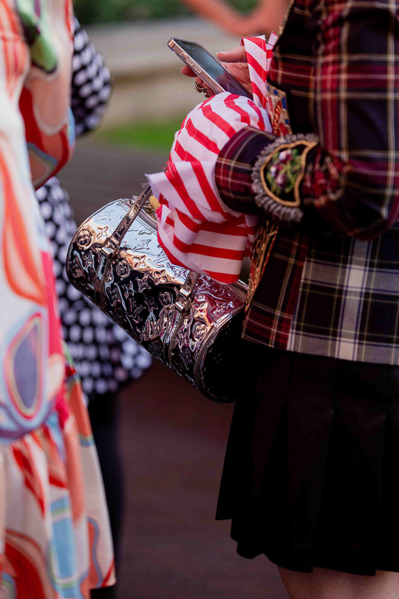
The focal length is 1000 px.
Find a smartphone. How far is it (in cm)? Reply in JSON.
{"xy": [207, 67], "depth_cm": 125.9}
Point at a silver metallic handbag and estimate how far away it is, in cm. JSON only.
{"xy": [160, 297], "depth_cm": 130.6}
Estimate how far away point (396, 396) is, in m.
1.126
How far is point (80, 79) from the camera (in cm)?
146.3
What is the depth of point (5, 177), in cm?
92.6
